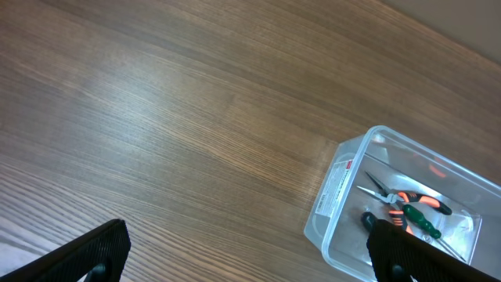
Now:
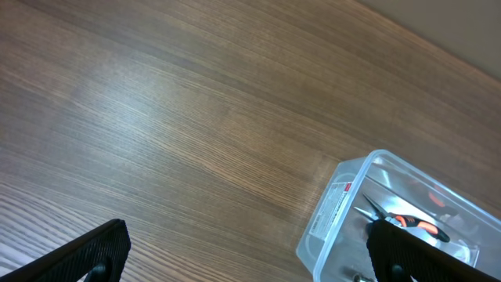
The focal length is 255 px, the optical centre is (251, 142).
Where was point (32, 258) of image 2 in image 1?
[48, 241]
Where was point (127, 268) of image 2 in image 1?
[138, 251]
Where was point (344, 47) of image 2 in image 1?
[345, 34]
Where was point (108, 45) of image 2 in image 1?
[115, 37]
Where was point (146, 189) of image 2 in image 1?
[156, 175]
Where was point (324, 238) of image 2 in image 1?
[329, 215]
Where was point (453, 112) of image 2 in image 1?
[454, 97]
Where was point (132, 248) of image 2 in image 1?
[143, 232]
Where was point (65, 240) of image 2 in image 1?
[78, 224]
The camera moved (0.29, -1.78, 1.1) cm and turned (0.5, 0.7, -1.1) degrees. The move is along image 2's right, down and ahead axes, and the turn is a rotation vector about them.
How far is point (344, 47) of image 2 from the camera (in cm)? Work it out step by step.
Same point in image 1: (345, 34)
Lens distortion: small
Without the rotation = (345, 34) rotated by (-0.5, -0.7, 1.1) degrees = (343, 39)
Disparity in y = 39 - 47 = -8 px, too small to triangulate
Depth by eye ~ 43.5 cm
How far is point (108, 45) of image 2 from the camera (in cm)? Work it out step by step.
Same point in image 1: (115, 37)
Lens distortion: small
Without the rotation = (115, 37) rotated by (-0.5, -0.7, 1.1) degrees = (114, 36)
Disparity in y = 36 - 45 = -9 px, too small to triangulate
Depth by eye ~ 37.1 cm
